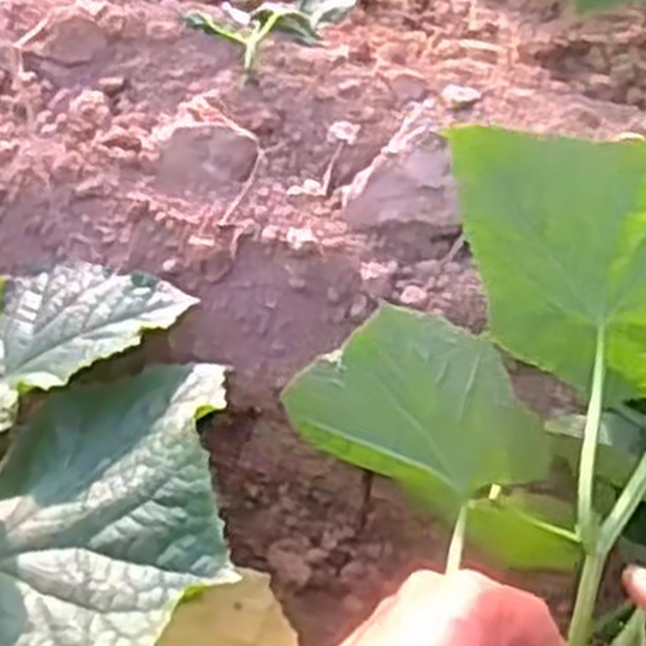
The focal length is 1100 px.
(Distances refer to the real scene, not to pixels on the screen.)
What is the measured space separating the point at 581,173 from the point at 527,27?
51.9 centimetres

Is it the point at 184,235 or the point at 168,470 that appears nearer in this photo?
the point at 168,470

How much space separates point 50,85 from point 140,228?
17.1 centimetres

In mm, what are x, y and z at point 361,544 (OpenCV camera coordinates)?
(26, 153, 779)

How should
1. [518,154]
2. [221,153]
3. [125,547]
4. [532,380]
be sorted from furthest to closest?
[221,153] → [532,380] → [125,547] → [518,154]

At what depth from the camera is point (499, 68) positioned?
95.3 centimetres

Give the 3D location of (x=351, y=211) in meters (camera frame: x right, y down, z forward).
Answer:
(0.020, -0.079, 0.775)

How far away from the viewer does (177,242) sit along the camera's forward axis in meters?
0.785

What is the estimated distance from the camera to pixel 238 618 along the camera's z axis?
0.761 m

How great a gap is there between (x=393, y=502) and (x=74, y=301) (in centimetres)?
26.6

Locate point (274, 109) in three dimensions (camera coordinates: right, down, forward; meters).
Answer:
(-0.036, -0.162, 0.825)

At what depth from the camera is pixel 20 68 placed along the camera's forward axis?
0.886 metres

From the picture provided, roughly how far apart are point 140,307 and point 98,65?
0.234 meters

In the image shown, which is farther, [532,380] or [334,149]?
[334,149]

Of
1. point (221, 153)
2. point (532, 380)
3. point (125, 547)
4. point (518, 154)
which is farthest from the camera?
point (221, 153)

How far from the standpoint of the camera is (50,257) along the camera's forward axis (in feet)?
2.683

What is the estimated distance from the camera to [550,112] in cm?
81.9

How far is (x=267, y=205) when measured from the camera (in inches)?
30.90

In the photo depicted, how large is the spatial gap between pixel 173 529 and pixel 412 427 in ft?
0.495

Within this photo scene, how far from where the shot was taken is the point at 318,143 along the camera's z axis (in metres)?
0.815

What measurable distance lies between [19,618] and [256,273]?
11.02 inches

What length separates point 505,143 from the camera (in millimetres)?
566

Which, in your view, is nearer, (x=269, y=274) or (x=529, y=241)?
(x=529, y=241)
